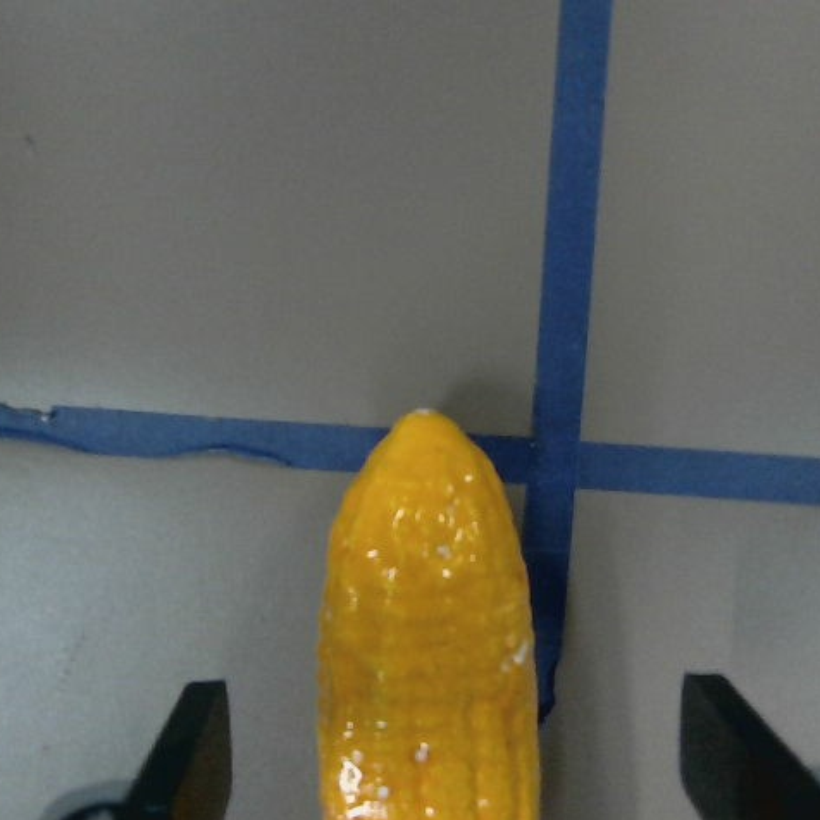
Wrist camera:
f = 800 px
The depth of the corn cob is 4.8 inches.
Aligning the claw with the corn cob in the gripper frame takes 0.3 inches to the left and 0.8 inches up.
